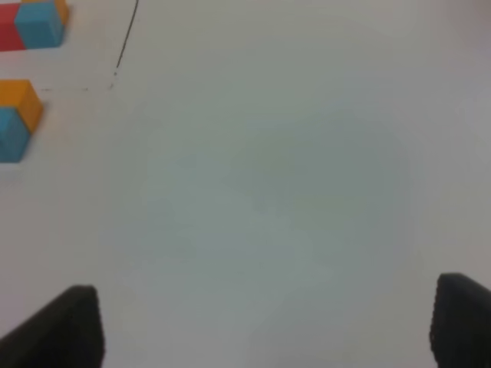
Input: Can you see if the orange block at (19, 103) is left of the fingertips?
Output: yes
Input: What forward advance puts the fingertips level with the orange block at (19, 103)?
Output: 30.2 centimetres
